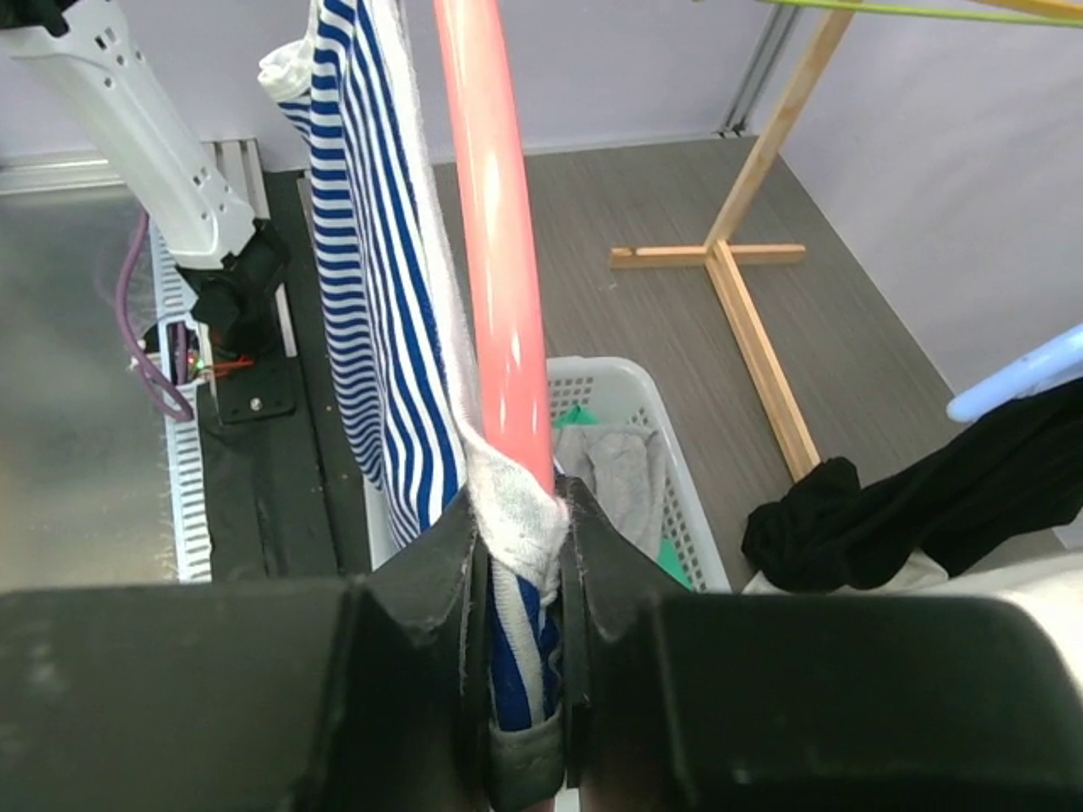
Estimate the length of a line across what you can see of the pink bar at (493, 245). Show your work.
Actual span ≈ 1.0 cm
Edge pixels: (467, 249), (532, 241)
Apparent span = √((532 - 467)² + (249 - 241)²) = 65 px
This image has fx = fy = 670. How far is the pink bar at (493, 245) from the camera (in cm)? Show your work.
Distance from the camera = focal length × actual span / apparent span = 670 × 1.0 / 65 = 10.3 cm
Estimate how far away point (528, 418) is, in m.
0.102
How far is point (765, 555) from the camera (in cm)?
60.5
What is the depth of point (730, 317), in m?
0.810
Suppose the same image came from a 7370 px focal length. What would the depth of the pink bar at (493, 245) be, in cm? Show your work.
Distance from the camera = focal length × actual span / apparent span = 7370 × 1.0 / 65 = 113.4 cm
